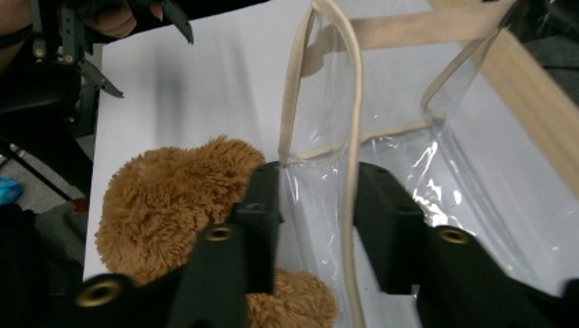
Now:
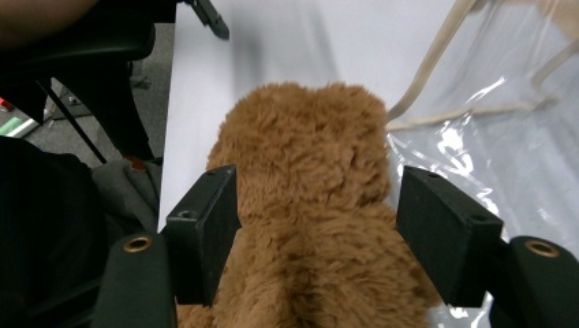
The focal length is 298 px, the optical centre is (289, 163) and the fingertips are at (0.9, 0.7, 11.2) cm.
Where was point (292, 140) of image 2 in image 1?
[148, 215]
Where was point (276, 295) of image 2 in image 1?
out of view
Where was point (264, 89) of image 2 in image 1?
[138, 160]
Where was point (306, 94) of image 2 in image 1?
[172, 163]
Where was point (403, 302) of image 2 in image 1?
out of view
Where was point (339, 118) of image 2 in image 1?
[198, 184]
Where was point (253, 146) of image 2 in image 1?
[117, 223]
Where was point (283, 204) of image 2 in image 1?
[146, 272]
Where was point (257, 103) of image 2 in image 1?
[126, 178]
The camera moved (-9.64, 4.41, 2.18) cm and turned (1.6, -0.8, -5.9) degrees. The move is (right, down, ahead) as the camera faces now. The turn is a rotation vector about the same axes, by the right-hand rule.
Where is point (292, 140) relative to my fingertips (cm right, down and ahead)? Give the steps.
In image 1: (148, 215)
Lens distortion: small
With the camera's turn undone = (148, 215) rotated by (-1.6, 0.8, 5.9) degrees = (147, 209)
Disparity in x = 147 − 292 = -145 px
Pixels from centre = 147 − 289 = -142 px
Depth = (focal length × move right − pixels from centre × move ahead) ÷ disparity = (298 × (-9.64) − (-142) × 2.18) ÷ (-145) = (-2872.72 − (-309.56)) ÷ (-145) = -2563.16 ÷ (-145) = 17.7 cm
Right of the camera = (x − centre x) × depth ÷ focal length = (292 − 289) × 17.7 ÷ 298 = 0.2 cm
Down from the camera = (y − centre y) × depth ÷ focal length = (140 − 163) × 17.7 ÷ 298 = -1.4 cm
From the fingertips = (right, down, depth) − fingertips = (0.2, -1.4, 17.7) − (0.9, 0.7, 11.2) = (-0.7, -2.1, 6.5) cm
Between the fingers? no
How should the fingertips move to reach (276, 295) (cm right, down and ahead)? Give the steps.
In image 1: out of view, so can't triangulate
Depth by eye ≈ 14.8 cm
Right of the camera = (x − centre x) × depth ÷ focal length = (276 − 289) × 14.8 ÷ 298 = -0.6 cm
Down from the camera = (y − centre y) × depth ÷ focal length = (295 − 163) × 14.8 ÷ 298 = 6.6 cm
From the fingertips = (right, down, depth) − fingertips = (-0.6, 6.6, 14.8) − (0.9, 0.7, 11.2) = (-1.5, 5.9, 3.6) cm
Between the fingers? no
